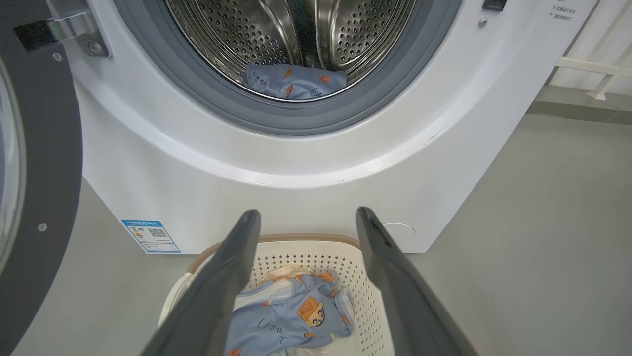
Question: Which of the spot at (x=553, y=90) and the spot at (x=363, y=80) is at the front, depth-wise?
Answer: The spot at (x=363, y=80).

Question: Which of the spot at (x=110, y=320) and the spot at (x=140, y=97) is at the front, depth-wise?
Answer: The spot at (x=140, y=97).

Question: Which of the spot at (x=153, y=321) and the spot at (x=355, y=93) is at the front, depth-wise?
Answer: The spot at (x=355, y=93).

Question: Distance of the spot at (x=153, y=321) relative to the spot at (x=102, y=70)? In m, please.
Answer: 0.387 metres.

